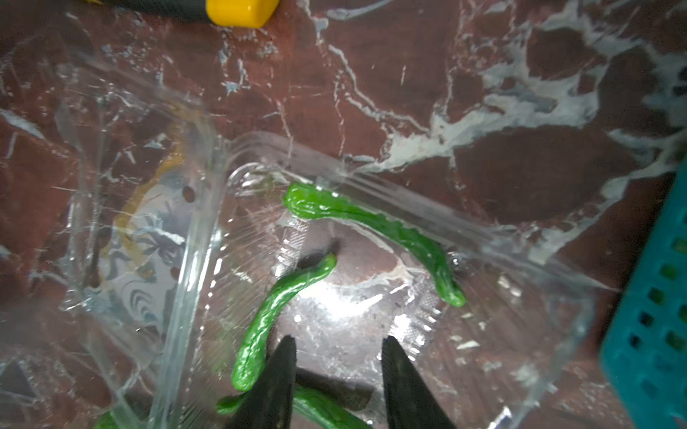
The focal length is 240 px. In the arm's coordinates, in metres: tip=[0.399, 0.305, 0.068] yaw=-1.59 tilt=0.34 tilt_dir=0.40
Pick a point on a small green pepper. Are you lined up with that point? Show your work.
Small green pepper: pixel (249, 365)
Spot straight below the gripper: (351, 286)
Error right in the image ≈ -0.061 m
Error up in the image ≈ -0.047 m
Image right, in the arm's axes = (cos(yaw), sin(yaw)) = (cos(-1.59), sin(-1.59)) = (-0.019, -1.000)
Image up, in the arm's axes = (-sin(yaw), cos(yaw)) = (1.000, -0.019)
Move = error right × image right + error up × image up = -0.061 × (-0.019, -1.000) + (-0.047) × (1.000, -0.019) = (-0.046, 0.062) m
Goal = tip + move = (0.399, 0.305) + (-0.046, 0.062) = (0.353, 0.367) m
Distance to move = √((-0.046)² + 0.062²) = 0.077 m
Lined up (within 0.02 m)? 0.077 ≥ 0.02, so no
